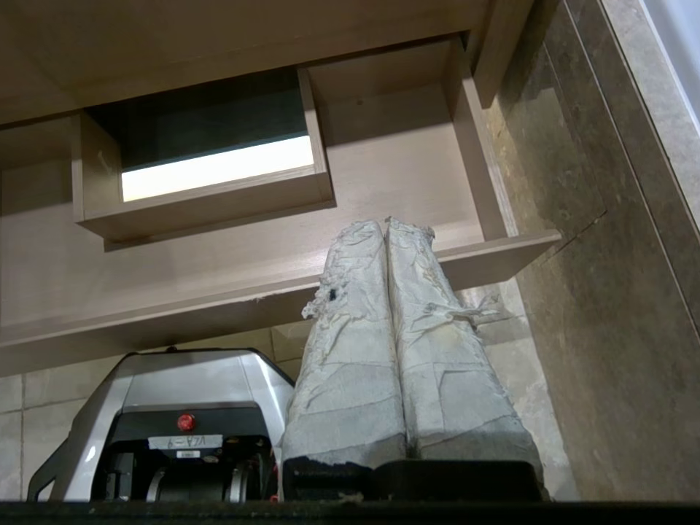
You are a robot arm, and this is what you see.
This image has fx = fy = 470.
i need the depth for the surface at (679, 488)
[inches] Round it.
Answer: 23 in
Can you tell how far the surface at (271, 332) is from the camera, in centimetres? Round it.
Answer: 102 cm
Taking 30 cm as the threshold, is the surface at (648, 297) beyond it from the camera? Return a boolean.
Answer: true
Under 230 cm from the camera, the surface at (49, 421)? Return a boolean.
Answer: true
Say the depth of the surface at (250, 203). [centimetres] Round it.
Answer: 77 cm
